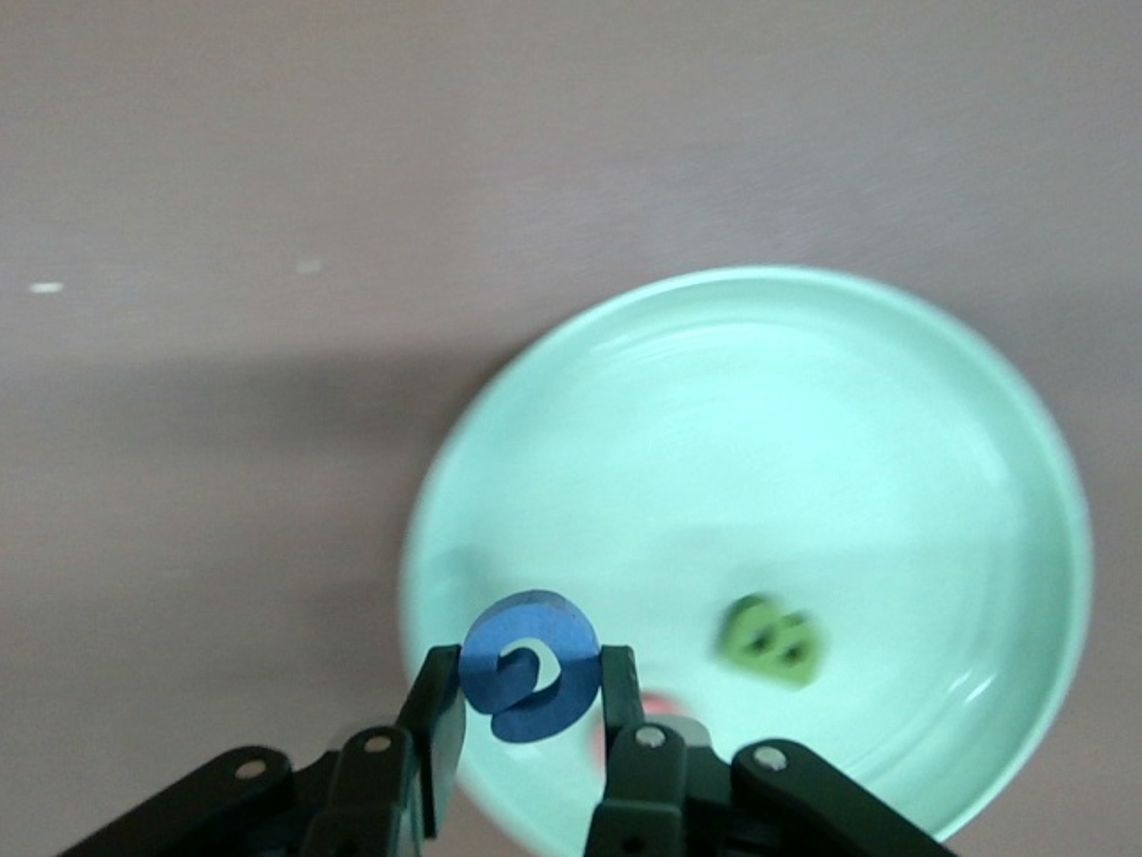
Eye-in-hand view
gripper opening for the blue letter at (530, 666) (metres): 0.031
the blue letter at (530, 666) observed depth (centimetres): 15.1
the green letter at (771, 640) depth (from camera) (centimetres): 22.0
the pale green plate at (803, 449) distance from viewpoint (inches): 8.4
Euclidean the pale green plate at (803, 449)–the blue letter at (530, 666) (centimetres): 11.2
